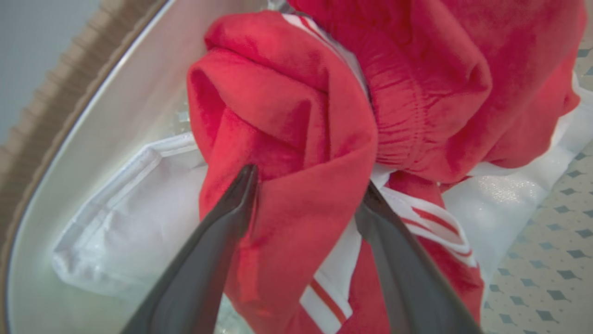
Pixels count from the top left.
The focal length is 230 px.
is pixel (500, 232) nearer to camera compared to pixel (548, 241)
(Y/N)

N

What is the distance between the camera and pixel (532, 169)? Answer in centimetres.

15.4 cm

What is the depth value of pixel (517, 266)? Answer in centimetres.

14.8 cm

Find the depth of pixel (494, 253). Answer in centimetres.

16.2 cm

Compute the depth of pixel (491, 189) in camera coordinates. Answer in centimetres.

16.1 cm

Estimate the camera's range to pixel (491, 284). Answer in centimetres.

15.5 cm

